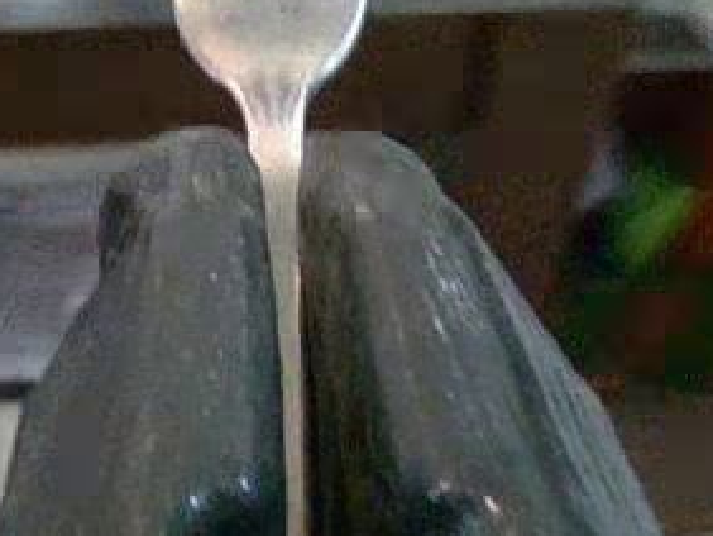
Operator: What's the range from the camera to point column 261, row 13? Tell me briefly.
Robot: Point column 261, row 13 sits about 115 millimeters away.
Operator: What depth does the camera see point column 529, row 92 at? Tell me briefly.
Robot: 458 millimeters from the camera.
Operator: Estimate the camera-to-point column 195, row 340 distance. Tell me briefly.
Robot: Close to 64 millimeters.
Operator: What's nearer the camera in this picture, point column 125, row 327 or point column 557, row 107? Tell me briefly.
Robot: Point column 125, row 327 is in front.
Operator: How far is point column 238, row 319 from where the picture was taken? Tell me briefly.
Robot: I'd estimate 67 millimeters.
